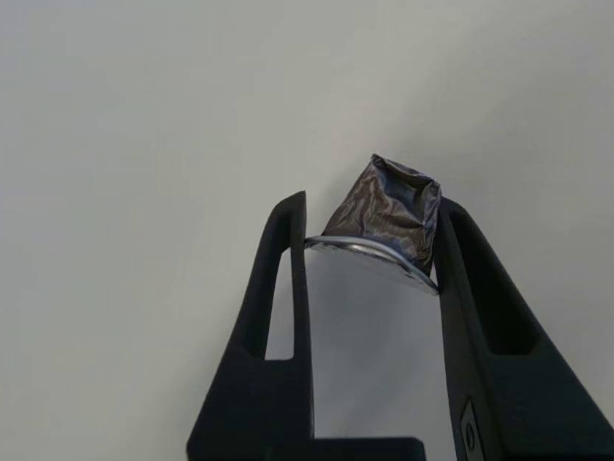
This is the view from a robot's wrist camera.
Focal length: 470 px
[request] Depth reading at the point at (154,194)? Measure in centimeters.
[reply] 17.8
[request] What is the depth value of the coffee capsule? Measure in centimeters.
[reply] 11.2
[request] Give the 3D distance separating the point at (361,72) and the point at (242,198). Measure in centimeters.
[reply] 6.0
